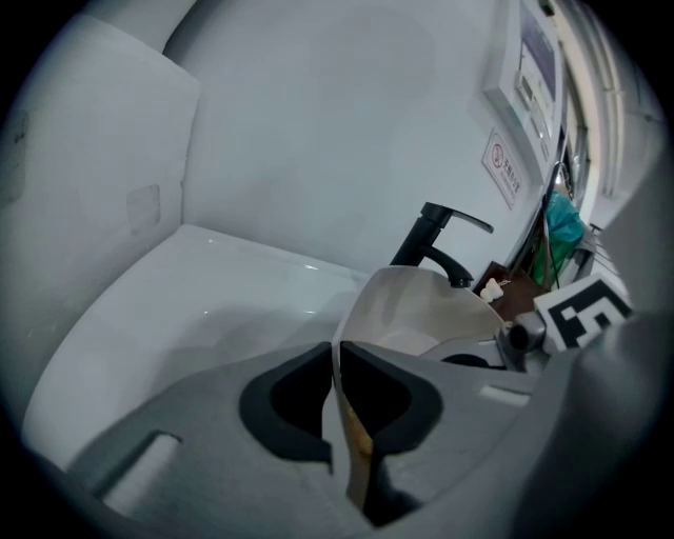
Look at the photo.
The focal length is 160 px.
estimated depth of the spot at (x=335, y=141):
212 millimetres
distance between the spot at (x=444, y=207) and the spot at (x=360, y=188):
140 millimetres
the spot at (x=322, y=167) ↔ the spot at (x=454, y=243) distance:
377 millimetres
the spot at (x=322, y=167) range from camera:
230 millimetres
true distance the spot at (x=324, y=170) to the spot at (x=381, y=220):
141 millimetres
